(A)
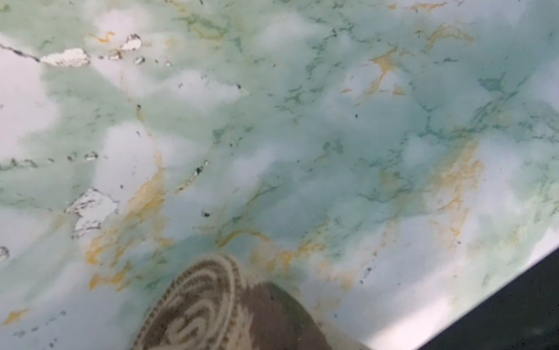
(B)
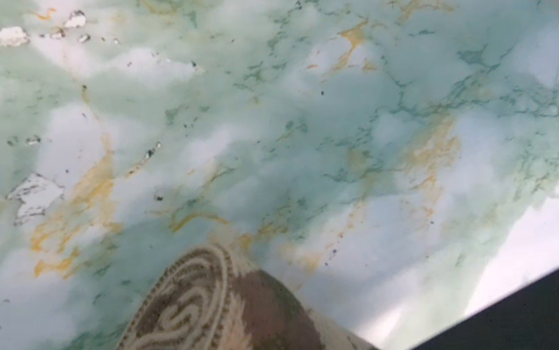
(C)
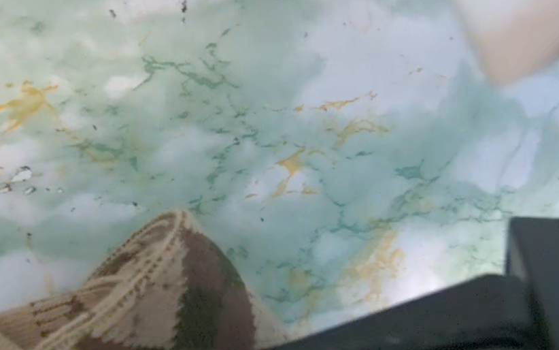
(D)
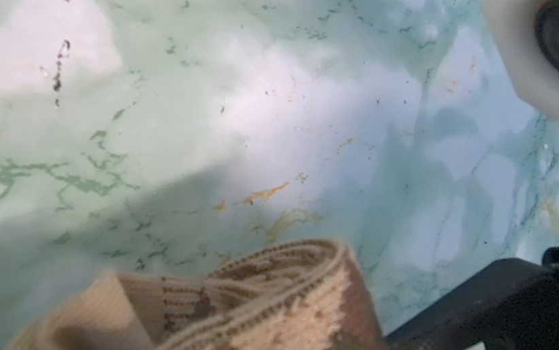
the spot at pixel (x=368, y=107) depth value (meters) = 0.177
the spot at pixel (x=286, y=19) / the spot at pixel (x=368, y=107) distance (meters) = 0.045
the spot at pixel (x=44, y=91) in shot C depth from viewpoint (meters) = 0.119
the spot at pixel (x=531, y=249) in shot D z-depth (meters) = 0.251
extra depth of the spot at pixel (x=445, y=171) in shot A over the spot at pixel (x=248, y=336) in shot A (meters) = 0.086
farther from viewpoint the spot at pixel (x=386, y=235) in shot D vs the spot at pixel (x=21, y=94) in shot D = spot at pixel (x=386, y=235) in shot D
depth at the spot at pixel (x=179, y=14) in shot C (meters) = 0.144
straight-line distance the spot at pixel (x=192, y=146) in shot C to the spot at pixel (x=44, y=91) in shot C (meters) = 0.047
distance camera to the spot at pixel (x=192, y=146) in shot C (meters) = 0.142
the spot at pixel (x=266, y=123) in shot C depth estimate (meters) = 0.158
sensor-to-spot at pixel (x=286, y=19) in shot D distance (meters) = 0.153
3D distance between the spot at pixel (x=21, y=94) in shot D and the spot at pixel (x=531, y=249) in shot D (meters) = 0.243
